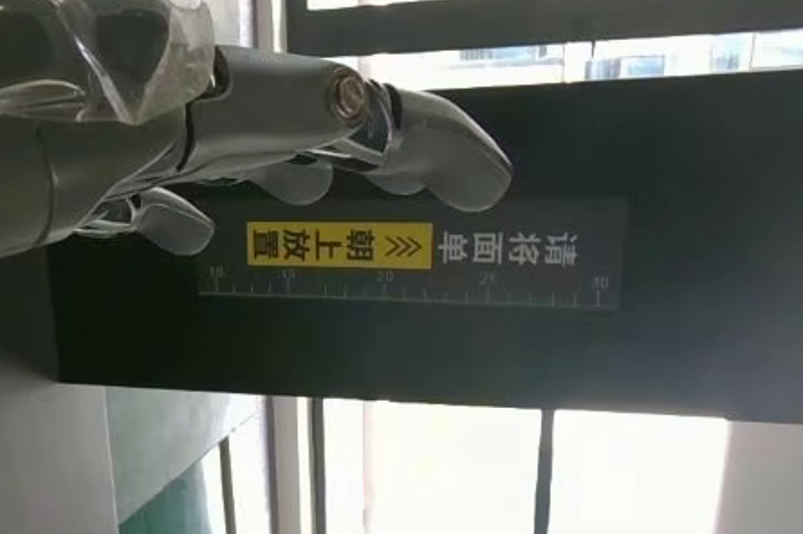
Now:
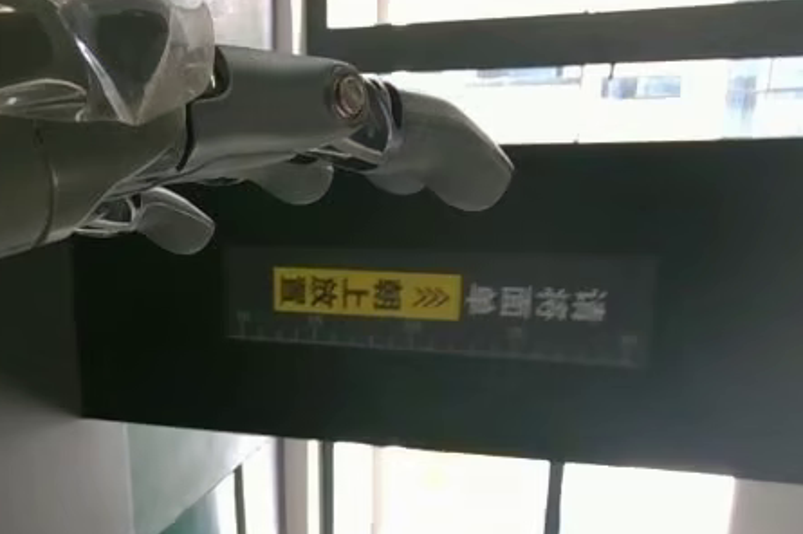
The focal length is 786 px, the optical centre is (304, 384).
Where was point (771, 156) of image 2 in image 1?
[739, 90]
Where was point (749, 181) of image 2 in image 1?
[718, 116]
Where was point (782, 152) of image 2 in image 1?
[750, 86]
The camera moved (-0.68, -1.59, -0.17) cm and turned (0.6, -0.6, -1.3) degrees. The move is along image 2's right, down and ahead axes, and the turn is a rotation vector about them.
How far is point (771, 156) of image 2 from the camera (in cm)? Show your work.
Same point in image 1: (739, 90)
Lens distortion: small
With the camera's turn undone = (739, 90) rotated by (-0.6, 0.6, 1.3) degrees = (755, 108)
Shift in y = 108 - 156 = -48 px
Pixels from centre = 108 - 384 = -276 px
Depth = (focal length * move down - pixels from centre * move ahead) / shift = (786 * (-1.59) - (-276) * (-0.17)) / (-48) = (-1249.74 - 46.92) / (-48) = -1296.66 / (-48) = 27.0 cm
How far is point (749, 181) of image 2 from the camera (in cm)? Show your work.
Same point in image 1: (718, 116)
Lens distortion: small
With the camera's turn undone = (718, 116) rotated by (-0.6, 0.6, 1.3) degrees = (733, 133)
Shift in y = 133 - 181 = -48 px
Pixels from centre = 133 - 384 = -251 px
Depth = (focal length * move down - pixels from centre * move ahead) / shift = (786 * (-1.59) - (-251) * (-0.17)) / (-48) = (-1249.74 - 42.67) / (-48) = -1292.41 / (-48) = 26.9 cm
